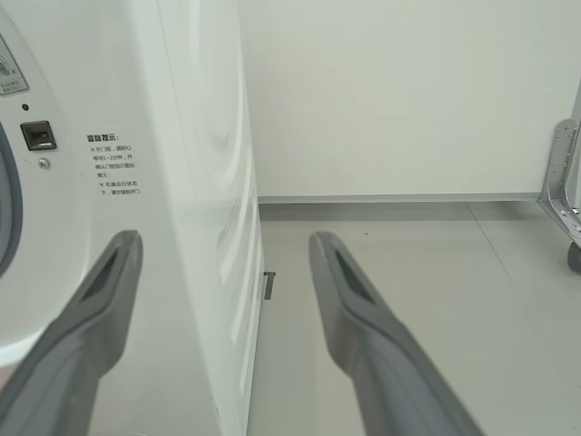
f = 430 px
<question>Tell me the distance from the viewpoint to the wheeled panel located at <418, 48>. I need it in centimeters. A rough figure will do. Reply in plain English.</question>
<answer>The wheeled panel located at <418, 48> has a depth from the camera of 85 cm.</answer>
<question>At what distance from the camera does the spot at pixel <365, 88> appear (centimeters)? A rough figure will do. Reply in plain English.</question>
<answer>In this image, the depth of the spot at pixel <365, 88> is roughly 88 cm.</answer>
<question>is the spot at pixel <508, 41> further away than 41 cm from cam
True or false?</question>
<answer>true</answer>
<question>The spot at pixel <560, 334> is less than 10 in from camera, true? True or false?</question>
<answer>false</answer>
